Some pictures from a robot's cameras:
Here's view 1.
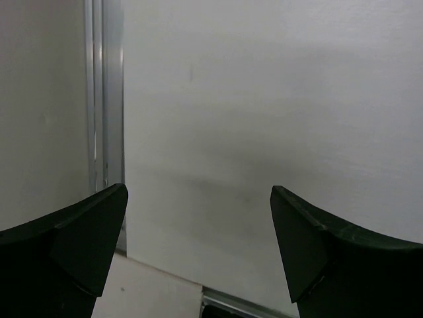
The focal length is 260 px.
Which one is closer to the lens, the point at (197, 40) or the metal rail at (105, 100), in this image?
point at (197, 40)

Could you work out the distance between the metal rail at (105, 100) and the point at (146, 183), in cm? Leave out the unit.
11.0

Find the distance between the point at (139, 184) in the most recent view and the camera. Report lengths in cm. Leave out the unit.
31.7

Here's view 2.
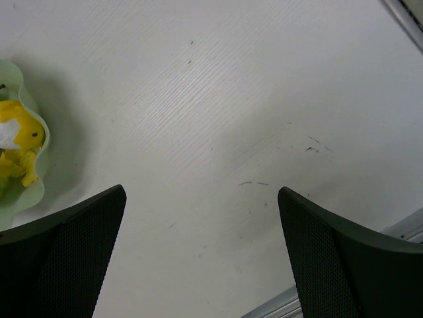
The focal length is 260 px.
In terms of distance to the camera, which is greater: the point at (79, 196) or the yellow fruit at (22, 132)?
point at (79, 196)

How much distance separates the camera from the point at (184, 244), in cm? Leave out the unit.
34.4

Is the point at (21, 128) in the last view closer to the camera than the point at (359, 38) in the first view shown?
no

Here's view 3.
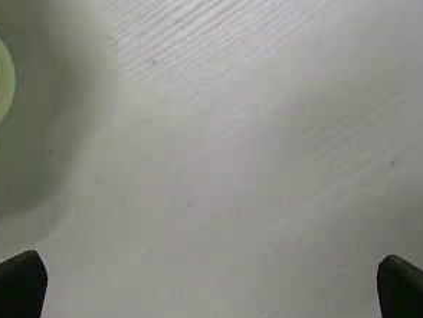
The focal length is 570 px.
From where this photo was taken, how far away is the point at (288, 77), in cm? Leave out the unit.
28.9

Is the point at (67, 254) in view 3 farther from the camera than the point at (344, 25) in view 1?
yes

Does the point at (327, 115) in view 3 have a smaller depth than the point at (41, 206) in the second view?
yes

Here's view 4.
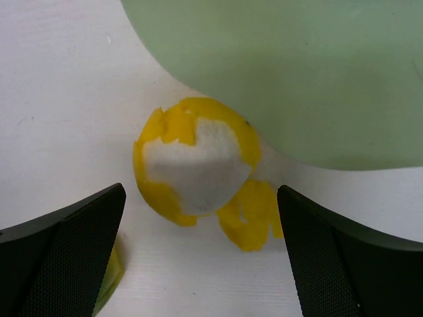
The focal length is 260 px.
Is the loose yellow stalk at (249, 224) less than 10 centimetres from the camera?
no

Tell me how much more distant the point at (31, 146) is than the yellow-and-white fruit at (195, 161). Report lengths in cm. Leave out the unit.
6.8

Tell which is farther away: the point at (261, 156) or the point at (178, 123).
point at (261, 156)

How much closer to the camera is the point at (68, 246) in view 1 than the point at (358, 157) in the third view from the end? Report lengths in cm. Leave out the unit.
19.7

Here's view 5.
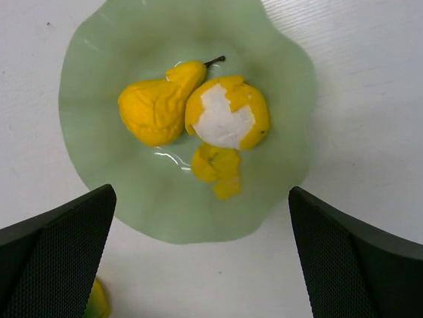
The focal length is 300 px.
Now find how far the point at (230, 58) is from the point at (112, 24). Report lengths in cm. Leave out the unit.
10.3

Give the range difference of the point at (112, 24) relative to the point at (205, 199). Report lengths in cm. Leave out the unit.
-5.4

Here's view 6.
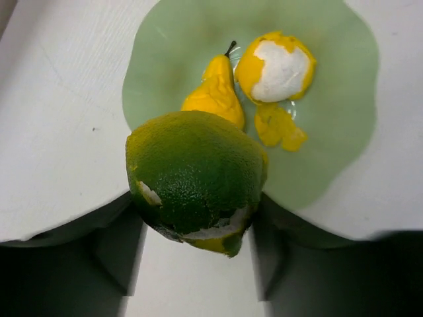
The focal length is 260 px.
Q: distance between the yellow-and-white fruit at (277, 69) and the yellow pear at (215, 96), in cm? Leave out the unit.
5.9

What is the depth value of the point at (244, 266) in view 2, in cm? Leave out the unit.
33.3

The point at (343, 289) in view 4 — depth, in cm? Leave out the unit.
7.7

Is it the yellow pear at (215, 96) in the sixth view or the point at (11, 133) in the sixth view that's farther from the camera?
point at (11, 133) in the sixth view

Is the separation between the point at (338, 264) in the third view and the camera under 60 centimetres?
yes

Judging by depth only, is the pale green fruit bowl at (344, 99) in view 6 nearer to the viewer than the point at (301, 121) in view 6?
yes

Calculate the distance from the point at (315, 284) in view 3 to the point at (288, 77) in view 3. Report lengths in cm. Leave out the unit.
11.2

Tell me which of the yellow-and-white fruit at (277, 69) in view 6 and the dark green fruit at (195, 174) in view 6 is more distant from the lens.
yellow-and-white fruit

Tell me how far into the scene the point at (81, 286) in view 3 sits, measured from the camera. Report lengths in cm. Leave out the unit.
34.4

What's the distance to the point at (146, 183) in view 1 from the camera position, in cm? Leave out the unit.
31.2

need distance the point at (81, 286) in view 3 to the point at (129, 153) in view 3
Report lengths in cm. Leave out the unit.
9.1

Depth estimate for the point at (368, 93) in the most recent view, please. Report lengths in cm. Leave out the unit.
20.9

